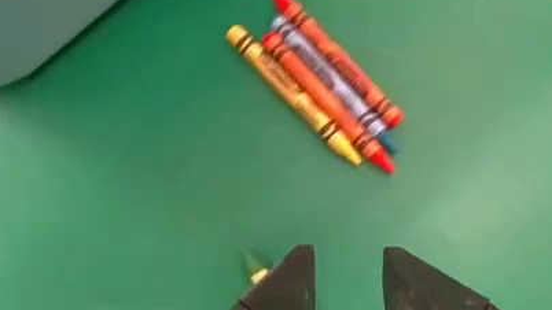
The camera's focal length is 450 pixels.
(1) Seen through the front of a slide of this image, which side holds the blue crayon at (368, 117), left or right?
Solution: Right
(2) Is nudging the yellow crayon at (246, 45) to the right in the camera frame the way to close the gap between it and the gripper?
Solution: Yes
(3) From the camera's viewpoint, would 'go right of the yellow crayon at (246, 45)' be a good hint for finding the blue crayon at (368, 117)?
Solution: Yes
